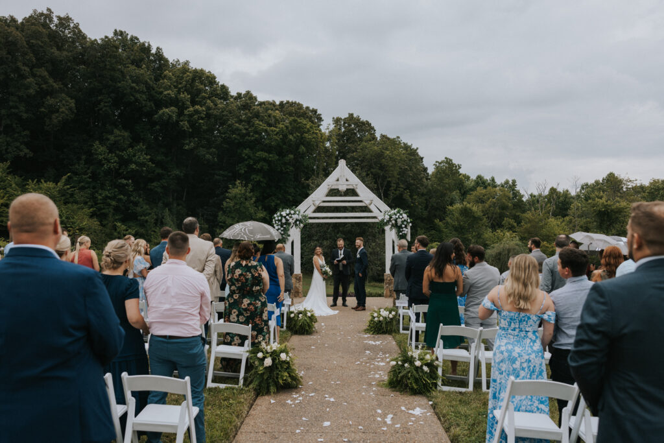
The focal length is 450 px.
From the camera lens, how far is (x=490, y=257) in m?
25.3

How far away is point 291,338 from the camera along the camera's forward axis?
9.42 meters

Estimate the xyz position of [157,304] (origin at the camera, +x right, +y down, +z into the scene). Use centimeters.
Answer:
(-154, 73, 396)

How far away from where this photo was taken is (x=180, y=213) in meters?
31.8

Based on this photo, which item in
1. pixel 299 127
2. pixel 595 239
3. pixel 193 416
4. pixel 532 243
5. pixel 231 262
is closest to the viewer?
pixel 193 416

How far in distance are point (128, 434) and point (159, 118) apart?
93.7 feet

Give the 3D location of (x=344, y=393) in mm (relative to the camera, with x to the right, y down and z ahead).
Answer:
(168, 2290, 5984)

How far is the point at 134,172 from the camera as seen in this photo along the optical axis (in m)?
28.5

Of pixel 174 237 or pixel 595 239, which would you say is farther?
pixel 595 239

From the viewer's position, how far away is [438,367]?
613cm

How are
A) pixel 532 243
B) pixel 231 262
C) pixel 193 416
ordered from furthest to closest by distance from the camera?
1. pixel 532 243
2. pixel 231 262
3. pixel 193 416

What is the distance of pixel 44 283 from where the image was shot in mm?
2170

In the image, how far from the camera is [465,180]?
5525 cm

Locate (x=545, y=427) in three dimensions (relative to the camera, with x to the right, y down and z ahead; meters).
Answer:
(1.63, 1.58, 3.45)

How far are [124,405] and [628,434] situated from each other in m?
3.69

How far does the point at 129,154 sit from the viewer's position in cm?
2781

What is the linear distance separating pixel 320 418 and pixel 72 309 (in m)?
3.63

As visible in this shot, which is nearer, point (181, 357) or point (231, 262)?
point (181, 357)

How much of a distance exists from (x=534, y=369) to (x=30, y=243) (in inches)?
155

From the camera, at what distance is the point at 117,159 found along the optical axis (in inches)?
1070

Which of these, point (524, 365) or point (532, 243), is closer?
point (524, 365)

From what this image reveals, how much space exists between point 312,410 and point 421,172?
31781mm

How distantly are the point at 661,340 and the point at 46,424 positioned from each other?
283 centimetres
